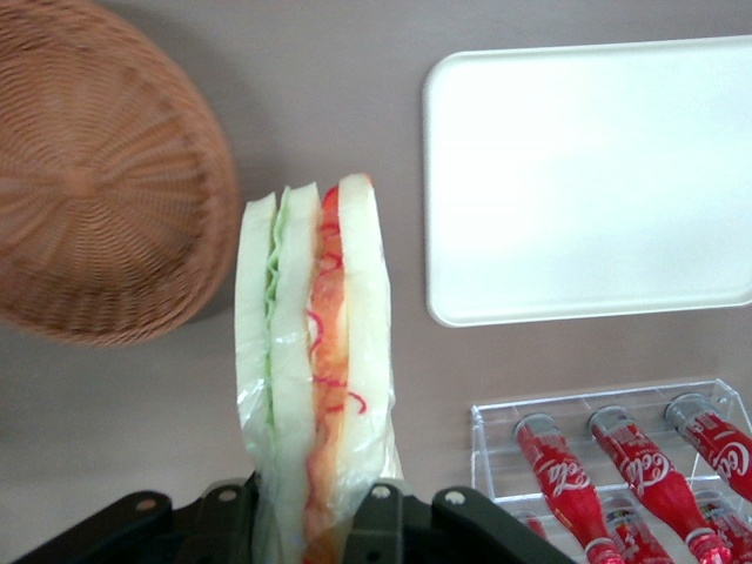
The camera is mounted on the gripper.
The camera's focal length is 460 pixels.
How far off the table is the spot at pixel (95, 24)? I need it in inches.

Its height is 2.3 in.

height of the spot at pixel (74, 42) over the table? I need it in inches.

Its height is 1.0 in.

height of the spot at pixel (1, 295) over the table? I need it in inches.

Its height is 1.6 in.

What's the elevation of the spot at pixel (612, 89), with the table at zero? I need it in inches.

Its height is 0.0 in.

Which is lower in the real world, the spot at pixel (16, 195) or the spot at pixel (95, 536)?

The spot at pixel (16, 195) is lower.

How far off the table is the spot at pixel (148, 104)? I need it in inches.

It's 0.7 in up.

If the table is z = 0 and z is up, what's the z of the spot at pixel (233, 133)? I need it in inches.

It's 0.0 in up.

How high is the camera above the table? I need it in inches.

The camera is at 17.4 in.

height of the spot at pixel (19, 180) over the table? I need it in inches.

It's 0.7 in up.

